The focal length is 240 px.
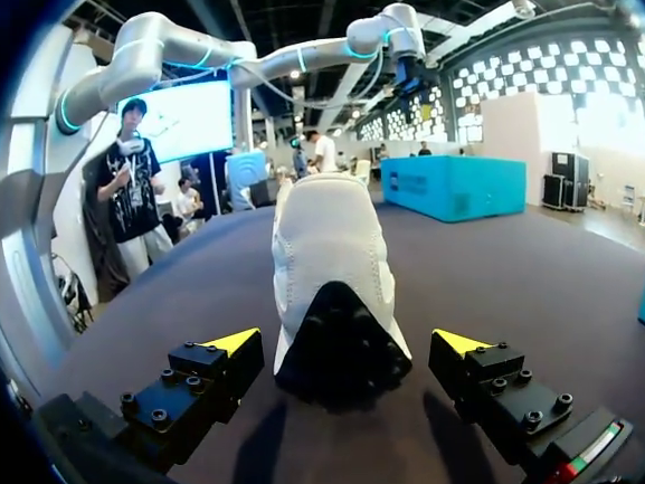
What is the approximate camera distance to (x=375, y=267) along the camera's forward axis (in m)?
0.11

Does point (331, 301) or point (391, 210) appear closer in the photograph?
point (331, 301)

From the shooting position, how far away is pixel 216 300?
0.26 m

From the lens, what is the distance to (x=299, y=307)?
10.9 cm

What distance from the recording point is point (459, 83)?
4.55 meters

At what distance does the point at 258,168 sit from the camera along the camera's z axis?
2.97 m

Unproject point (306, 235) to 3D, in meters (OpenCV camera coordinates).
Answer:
(-0.007, -0.003, 0.103)

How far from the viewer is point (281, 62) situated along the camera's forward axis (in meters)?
0.55

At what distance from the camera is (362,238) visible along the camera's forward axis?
105 millimetres

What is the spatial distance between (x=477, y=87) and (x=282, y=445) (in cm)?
689.7

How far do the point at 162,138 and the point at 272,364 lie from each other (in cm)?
201.5

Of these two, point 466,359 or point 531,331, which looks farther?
point 531,331

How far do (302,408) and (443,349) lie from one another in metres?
0.09

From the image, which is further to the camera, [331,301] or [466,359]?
[331,301]

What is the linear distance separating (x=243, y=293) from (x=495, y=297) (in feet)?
0.91

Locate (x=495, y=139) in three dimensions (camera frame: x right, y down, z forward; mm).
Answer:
(3995, -2500, 4044)

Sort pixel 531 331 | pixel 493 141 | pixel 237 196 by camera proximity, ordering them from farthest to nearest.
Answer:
pixel 493 141 > pixel 237 196 > pixel 531 331

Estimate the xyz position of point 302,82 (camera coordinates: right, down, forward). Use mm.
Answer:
(-744, -4878, 5994)

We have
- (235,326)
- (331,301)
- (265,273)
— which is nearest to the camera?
(331,301)

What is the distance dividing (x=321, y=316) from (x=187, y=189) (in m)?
4.17

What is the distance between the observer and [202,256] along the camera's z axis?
1.396ft

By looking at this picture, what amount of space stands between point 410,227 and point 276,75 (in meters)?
0.62

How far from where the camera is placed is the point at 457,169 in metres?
0.40
